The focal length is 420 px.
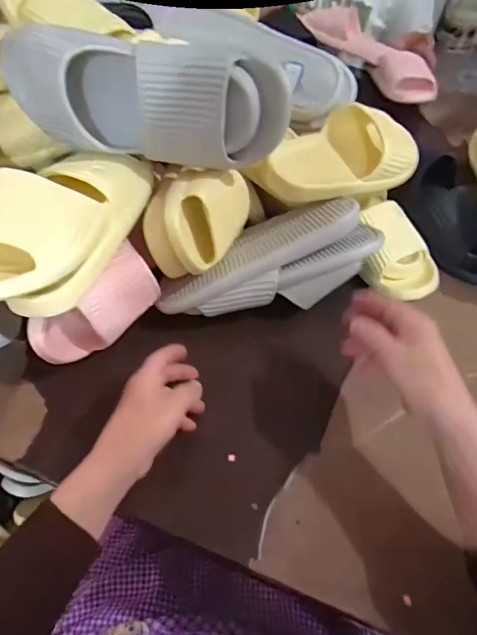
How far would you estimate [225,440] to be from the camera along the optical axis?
0.436 m

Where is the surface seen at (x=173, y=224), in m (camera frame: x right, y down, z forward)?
(-0.063, -0.091, 0.412)

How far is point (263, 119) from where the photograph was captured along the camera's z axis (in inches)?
16.05

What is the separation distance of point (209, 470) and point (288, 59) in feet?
1.590

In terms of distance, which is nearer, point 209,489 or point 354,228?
point 209,489

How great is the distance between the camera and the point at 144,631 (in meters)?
0.467

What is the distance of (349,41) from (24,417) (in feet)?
2.924

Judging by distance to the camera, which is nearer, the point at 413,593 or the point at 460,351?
the point at 413,593

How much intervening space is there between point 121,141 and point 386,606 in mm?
527

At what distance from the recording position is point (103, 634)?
1.511ft

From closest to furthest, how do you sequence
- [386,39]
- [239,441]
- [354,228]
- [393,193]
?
[239,441], [354,228], [393,193], [386,39]

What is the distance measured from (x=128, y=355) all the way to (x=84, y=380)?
0.059m

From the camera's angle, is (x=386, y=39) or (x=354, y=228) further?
(x=386, y=39)

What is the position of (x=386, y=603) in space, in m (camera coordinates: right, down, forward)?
(0.128, 0.248, 0.361)

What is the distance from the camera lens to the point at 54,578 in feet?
1.010

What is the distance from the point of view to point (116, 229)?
0.405 metres

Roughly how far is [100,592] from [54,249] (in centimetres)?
43.5

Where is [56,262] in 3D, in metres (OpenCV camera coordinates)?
(-0.151, -0.045, 0.348)

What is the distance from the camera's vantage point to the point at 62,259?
0.352 m

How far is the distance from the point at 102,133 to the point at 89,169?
67 millimetres

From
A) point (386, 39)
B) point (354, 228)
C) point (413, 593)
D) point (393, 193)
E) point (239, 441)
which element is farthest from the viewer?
point (386, 39)

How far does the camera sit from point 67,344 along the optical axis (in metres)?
0.439

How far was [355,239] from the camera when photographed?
499 mm
